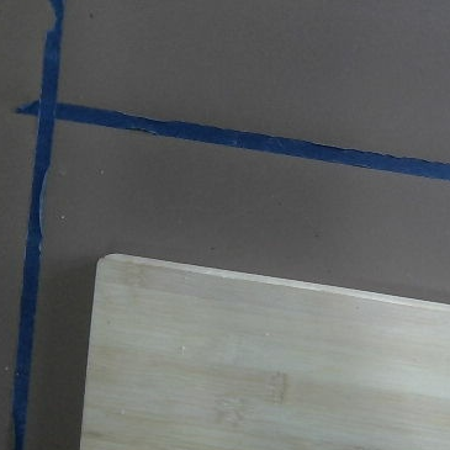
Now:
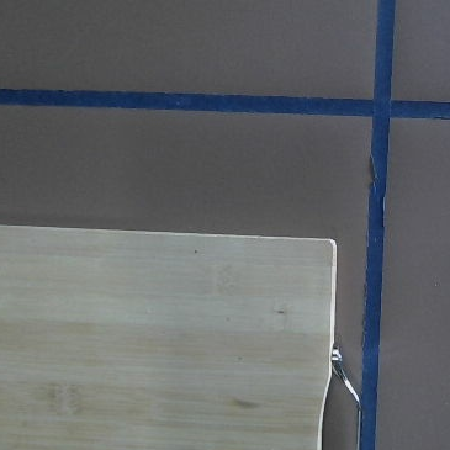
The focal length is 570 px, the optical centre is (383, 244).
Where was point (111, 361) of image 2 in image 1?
[418, 432]
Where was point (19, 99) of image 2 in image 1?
[345, 158]
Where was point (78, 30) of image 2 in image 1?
[416, 95]
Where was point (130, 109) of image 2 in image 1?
out of view
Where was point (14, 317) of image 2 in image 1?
[326, 379]
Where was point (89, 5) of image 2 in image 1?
[431, 70]
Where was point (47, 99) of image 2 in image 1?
[375, 162]
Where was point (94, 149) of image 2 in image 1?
[417, 219]
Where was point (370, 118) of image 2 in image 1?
out of view
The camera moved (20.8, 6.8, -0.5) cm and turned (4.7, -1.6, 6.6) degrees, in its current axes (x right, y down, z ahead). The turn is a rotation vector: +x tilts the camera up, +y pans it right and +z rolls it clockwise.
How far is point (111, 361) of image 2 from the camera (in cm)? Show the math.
Same point in image 1: (418, 432)
Lens distortion: small
With the camera's turn undone = (418, 432) rotated by (-4.7, 1.6, -6.6) degrees = (460, 479)
Shift in x = 460 - 111 = 349 px
Pixels from centre = 460 - 383 = 77 px
Depth = (focal length × move right - pixels from centre × move ahead) / shift = (570 × 20.8 - 77 × (-0.5)) / 349 = (11856 - (-38.5)) / 349 = 11894.5 / 349 = 34.1 cm
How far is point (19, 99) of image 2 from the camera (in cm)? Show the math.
Same point in image 1: (345, 158)
Lens distortion: small
With the camera's turn undone = (345, 158) rotated by (-4.7, 1.6, -6.6) degrees = (354, 209)
Shift in x = 354 - 19 = 335 px
Pixels from centre = 354 - 383 = -29 px
Depth = (focal length × move right - pixels from centre × move ahead) / shift = (570 × 20.8 - (-29) × (-0.5)) / 335 = (11856 - 14.5) / 335 = 11841.5 / 335 = 35.3 cm
